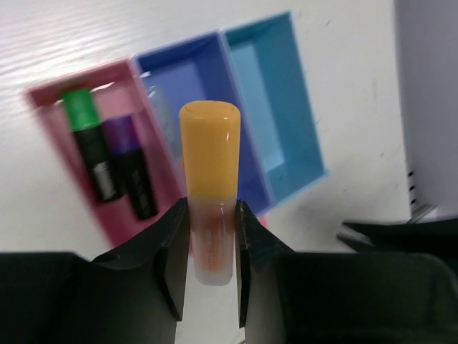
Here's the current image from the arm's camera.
Prompt: If you stretched a string from the dark blue bin at pixel (203, 67) straight to the purple-capped marker at pixel (130, 169), how long would it be? (Unit: cm) Return JSON.
Response: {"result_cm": 12.1}

Prompt: Ignore everything else; how wide is the purple-capped marker at pixel (130, 169)? (Unit: cm) Return JSON.
Response: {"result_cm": 2.5}

Prompt: What is the real-world size of the purple-capped marker at pixel (130, 169) at its longest? (Unit: cm) Return JSON.
Response: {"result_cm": 10.2}

Prompt: The orange-pink highlighter at pixel (209, 157) and the green-capped marker at pixel (89, 142): which one is nearer to the camera? Return JSON.
Response: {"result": "orange-pink highlighter"}

Prompt: depth from camera for the pink bin at pixel (49, 100)
(Unit: cm) Return JSON.
Response: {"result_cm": 22.9}

Prompt: What's the z-distance of the dark blue bin at pixel (203, 67) from the camera? (Unit: cm) Return JSON.
Response: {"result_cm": 27.4}

Prompt: Camera distance of the purple-capped marker at pixel (130, 169)? (Unit: cm) Return JSON.
Response: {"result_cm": 26.6}

